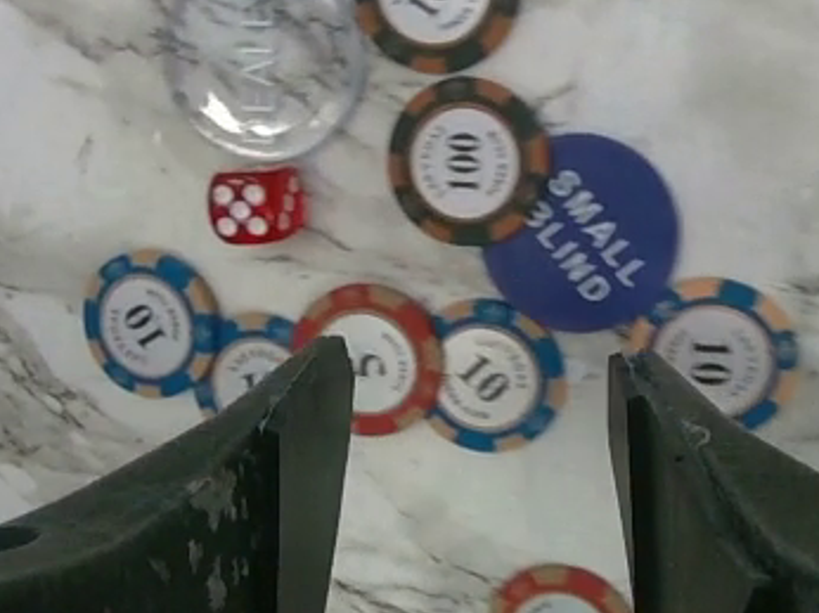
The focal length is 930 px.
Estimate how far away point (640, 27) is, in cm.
21.0
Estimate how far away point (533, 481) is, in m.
0.240
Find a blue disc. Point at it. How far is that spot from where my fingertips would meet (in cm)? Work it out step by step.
Where the fingertips would meet: at (482, 372), depth ≈ 14.9 cm
Blue disc: at (588, 266), depth ≈ 22.2 cm
Ahead = object depth − fingertip depth = 22.2 − 14.9 = 7.3 cm
Right of the fingertips ≈ 2.2 cm
Down from the fingertips ≈ -1.6 cm
Straight-line distance = √(ahead² + right² + down²) = √(7.3² + 2.2² + (-1.6)²) = 7.8 cm
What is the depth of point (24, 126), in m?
0.244
